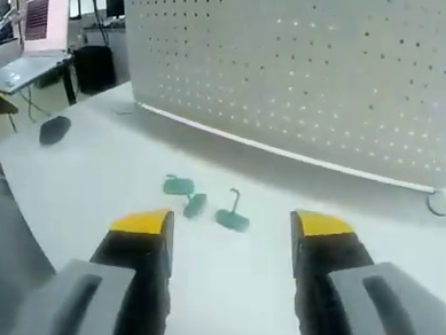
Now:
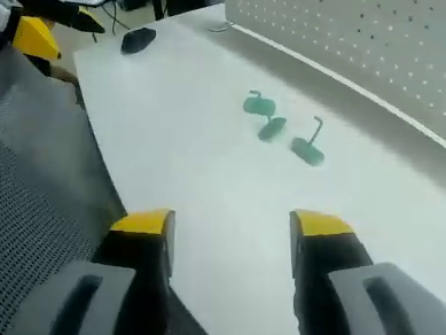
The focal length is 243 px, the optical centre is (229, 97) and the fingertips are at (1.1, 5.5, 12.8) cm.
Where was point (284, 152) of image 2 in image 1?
[210, 225]
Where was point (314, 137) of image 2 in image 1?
[235, 206]
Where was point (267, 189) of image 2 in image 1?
[203, 263]
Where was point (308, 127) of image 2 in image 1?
[228, 198]
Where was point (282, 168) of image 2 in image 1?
[211, 240]
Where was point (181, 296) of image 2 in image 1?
out of view
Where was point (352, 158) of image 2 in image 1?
[277, 216]
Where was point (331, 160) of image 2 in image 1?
[257, 223]
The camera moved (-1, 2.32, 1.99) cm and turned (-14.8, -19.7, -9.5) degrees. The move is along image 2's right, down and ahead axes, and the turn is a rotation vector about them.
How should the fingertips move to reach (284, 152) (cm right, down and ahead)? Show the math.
In image 1: (210, 225)
Lens distortion: too large to triangulate
Depth ≈ 28.2 cm
Right of the camera ≈ 6.7 cm
Down from the camera ≈ 6.5 cm
From the fingertips = (right, down, depth) - fingertips = (6.7, 6.5, 28.2) - (1.1, 5.5, 12.8) = (5.6, 1.0, 15.4) cm
Would closing now pinch that exact spot? no
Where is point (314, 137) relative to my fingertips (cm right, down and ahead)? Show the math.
In image 1: (235, 206)
Lens distortion: too large to triangulate
Depth ≈ 29.9 cm
Right of the camera ≈ 11.1 cm
Down from the camera ≈ 5.1 cm
From the fingertips = (right, down, depth) - fingertips = (11.1, 5.1, 29.9) - (1.1, 5.5, 12.8) = (10.0, -0.4, 17.1) cm
Would closing now pinch that exact spot? no
